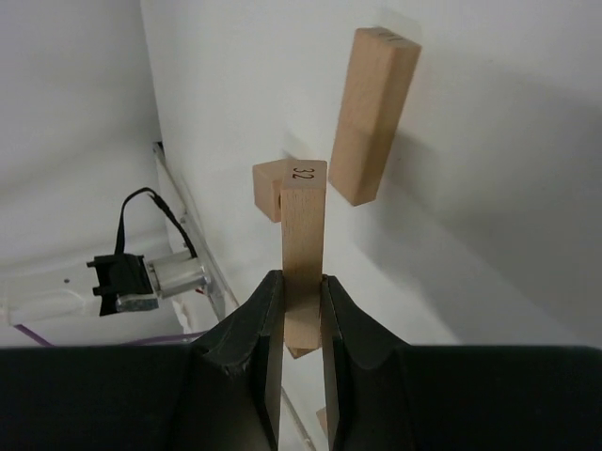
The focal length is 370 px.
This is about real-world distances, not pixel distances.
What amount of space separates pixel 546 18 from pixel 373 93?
0.061 meters

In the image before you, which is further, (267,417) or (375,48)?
(375,48)

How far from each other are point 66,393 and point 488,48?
13.6cm

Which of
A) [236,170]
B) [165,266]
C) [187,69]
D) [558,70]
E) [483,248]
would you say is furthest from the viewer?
[165,266]

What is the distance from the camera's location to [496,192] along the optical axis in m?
0.128

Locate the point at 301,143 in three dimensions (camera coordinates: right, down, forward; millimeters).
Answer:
(-4, -56, 237)

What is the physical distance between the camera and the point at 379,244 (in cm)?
19.4

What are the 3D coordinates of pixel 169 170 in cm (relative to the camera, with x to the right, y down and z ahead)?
(-26.2, -11.3, 69.9)

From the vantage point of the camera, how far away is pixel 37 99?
646 millimetres

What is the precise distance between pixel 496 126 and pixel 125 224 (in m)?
0.934

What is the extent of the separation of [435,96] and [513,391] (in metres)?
0.129

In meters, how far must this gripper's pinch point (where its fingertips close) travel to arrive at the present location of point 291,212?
0.040

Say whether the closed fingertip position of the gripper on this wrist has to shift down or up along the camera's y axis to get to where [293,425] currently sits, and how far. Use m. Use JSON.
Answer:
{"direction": "down", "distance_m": 0.188}

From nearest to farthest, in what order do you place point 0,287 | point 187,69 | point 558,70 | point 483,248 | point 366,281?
point 558,70 < point 483,248 < point 366,281 < point 187,69 < point 0,287

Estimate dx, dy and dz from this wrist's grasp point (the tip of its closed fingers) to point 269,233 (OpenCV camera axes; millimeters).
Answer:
(-31, -18, 180)

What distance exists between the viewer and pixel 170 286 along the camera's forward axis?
568mm

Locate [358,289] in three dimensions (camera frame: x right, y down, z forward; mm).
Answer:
(31, 36, 223)

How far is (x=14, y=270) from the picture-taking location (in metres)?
0.832

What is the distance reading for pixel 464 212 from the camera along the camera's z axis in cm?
14.2

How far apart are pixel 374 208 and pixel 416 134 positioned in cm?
4.7

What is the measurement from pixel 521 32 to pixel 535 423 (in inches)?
4.56

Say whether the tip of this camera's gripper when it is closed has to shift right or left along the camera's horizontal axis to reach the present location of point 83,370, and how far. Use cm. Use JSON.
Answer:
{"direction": "left", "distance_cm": 1.7}

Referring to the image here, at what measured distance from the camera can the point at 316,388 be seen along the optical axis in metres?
0.327

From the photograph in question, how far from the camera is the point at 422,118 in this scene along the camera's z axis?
14.8cm

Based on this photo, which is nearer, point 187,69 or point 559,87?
point 559,87

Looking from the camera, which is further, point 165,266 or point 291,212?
point 165,266

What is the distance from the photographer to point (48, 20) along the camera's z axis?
0.586 meters
